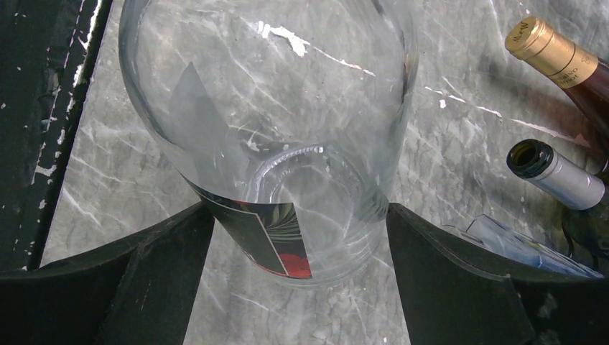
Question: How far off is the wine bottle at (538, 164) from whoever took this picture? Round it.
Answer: 21cm.

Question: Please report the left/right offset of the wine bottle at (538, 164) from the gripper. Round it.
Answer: Right: 16cm.

